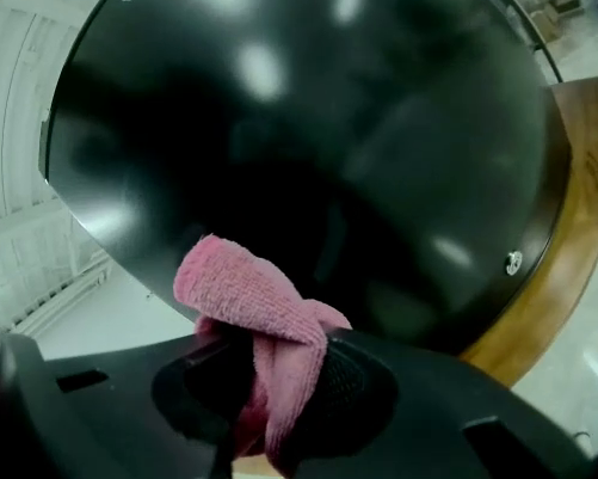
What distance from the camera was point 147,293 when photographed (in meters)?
2.539

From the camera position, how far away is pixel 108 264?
1.937 meters

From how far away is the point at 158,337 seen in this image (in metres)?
2.171

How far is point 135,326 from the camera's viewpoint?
1998 mm
